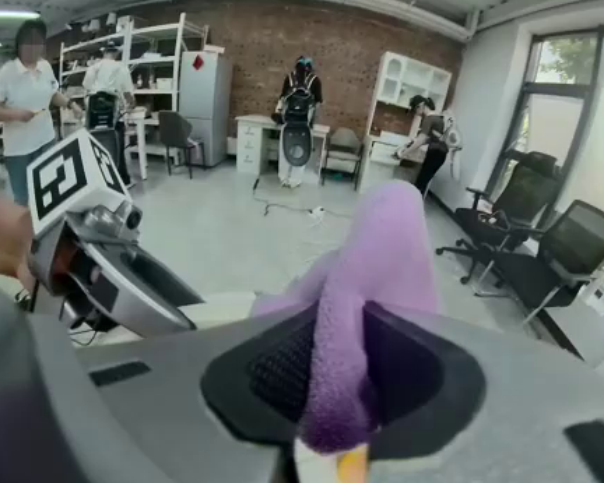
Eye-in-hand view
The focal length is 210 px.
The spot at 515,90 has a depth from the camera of 1.2 m.
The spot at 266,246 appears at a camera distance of 1.8 m.
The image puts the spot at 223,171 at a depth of 3.0 m.
